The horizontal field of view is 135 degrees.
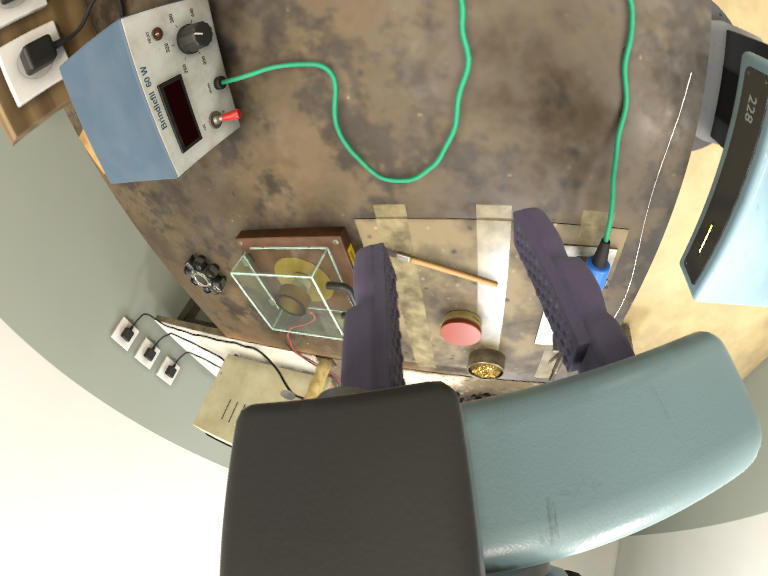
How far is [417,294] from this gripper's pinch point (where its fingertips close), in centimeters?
32.3

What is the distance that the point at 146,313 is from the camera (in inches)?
34.63

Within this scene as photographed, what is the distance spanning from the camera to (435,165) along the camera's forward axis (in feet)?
0.930

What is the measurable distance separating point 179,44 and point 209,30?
28mm

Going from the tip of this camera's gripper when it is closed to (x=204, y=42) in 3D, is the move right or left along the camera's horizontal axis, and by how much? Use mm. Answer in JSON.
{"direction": "left", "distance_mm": 149}

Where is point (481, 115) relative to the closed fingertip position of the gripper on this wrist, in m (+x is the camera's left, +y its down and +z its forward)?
(-0.079, -0.132, 0.120)

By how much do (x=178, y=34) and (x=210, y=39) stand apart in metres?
0.029

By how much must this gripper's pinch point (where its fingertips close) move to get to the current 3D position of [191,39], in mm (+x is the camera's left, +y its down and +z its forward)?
(156, -187, 56)

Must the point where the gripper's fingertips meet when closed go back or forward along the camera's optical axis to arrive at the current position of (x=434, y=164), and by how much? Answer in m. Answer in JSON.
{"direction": "forward", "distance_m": 0.164}

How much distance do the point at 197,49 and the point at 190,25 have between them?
0.024 meters

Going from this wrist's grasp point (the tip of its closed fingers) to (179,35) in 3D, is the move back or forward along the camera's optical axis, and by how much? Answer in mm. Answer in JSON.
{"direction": "forward", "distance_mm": 53}

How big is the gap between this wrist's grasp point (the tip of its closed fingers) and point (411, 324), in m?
0.387

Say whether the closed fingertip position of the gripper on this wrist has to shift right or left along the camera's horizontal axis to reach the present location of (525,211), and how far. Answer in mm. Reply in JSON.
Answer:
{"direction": "right", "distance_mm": 45}

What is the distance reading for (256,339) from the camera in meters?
0.731

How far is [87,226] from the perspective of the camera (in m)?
0.687

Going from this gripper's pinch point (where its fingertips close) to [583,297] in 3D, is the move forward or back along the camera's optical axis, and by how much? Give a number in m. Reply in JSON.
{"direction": "back", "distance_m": 0.045}

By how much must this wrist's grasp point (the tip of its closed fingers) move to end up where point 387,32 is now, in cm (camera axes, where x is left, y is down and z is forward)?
(0.0, -18.9, 8.3)

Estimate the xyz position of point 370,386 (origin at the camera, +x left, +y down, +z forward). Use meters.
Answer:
(0.003, 0.024, 0.076)

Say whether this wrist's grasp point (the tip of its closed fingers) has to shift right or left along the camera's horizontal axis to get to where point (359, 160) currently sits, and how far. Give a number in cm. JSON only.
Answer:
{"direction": "left", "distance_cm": 2.6}

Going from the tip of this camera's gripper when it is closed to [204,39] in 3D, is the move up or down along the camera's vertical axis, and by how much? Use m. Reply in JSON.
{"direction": "up", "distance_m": 0.192}
